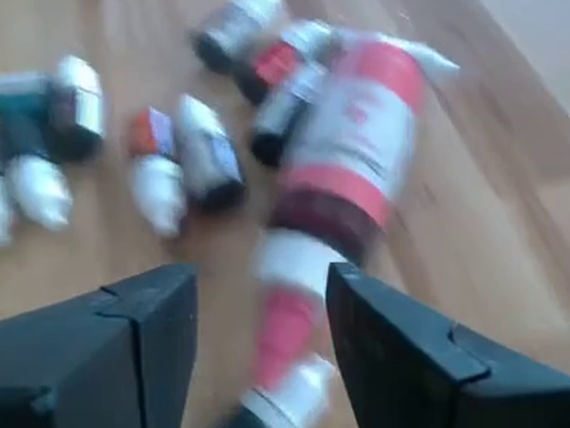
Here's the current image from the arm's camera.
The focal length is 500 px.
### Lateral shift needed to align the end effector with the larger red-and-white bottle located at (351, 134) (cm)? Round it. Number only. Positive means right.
3

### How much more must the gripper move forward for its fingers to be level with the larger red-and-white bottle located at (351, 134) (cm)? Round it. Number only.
6

